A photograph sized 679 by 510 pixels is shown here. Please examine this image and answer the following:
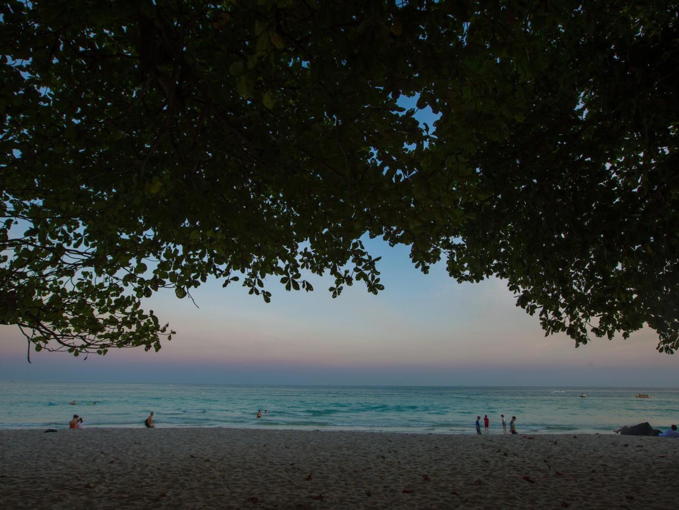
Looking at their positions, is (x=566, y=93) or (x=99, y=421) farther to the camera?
(x=99, y=421)

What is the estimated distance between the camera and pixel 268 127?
178 inches

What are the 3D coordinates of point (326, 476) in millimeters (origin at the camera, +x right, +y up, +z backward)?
(-272, -4534, -8051)

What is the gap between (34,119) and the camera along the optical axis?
4266mm

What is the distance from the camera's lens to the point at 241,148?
4584 mm

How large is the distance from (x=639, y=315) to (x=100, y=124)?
7.90 m

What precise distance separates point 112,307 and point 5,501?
11.3 feet

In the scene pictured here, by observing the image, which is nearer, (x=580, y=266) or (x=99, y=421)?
(x=580, y=266)

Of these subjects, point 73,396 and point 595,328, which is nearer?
point 595,328

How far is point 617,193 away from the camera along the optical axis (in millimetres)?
6165

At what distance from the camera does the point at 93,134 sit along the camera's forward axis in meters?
4.79

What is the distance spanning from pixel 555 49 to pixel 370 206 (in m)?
5.45

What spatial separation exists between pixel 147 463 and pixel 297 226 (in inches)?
310

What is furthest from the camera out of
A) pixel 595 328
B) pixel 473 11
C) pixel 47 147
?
pixel 595 328

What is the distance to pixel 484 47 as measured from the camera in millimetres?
3471

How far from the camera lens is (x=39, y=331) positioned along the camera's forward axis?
6.43 meters

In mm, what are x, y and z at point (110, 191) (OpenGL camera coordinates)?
(-2762, 772, -4762)

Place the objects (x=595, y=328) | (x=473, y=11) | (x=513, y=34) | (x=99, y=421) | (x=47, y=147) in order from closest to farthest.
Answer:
1. (x=473, y=11)
2. (x=513, y=34)
3. (x=47, y=147)
4. (x=595, y=328)
5. (x=99, y=421)

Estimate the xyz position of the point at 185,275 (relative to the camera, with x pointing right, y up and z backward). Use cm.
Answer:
(-292, -39, -750)

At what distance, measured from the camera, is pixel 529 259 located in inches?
275

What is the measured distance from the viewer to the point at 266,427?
32.1 m

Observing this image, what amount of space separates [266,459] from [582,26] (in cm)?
1127

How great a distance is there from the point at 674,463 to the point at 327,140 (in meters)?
11.5
